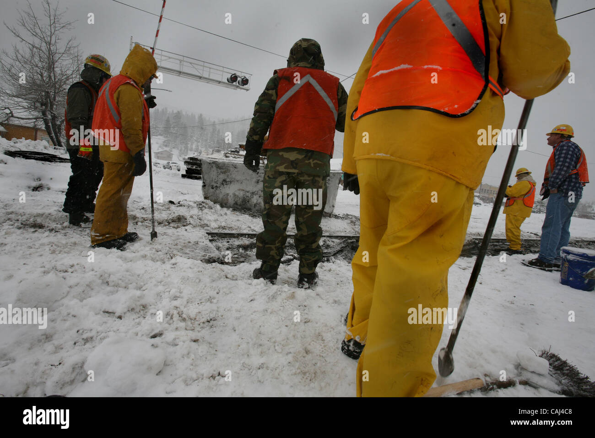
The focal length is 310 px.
Estimate the camera's range to the man in plaid shirt.
[1] 2.1 m [2] 3.6 m
2
Find which of the camouflage jacket @ column 269, row 111 and the yellow rain pants @ column 402, row 271 lies farther from the camera.
[1] the yellow rain pants [2] the camouflage jacket
2
From where the camera stands, is the spot at column 60, row 296 or the camouflage pants @ column 283, row 214 closer?
[1] the camouflage pants @ column 283, row 214 [2] the spot at column 60, row 296
2
